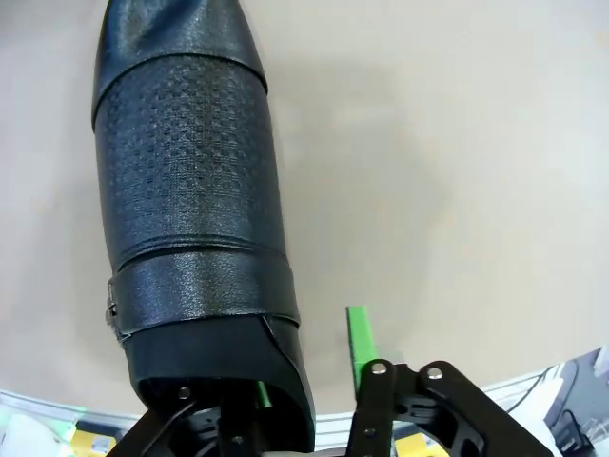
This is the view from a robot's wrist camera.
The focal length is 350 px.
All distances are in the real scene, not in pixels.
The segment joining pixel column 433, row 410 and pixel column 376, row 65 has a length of 15.8 centimeters.
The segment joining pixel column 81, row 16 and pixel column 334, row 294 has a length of 21.9 centimeters.
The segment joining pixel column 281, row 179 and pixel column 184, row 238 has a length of 8.3 centimeters.
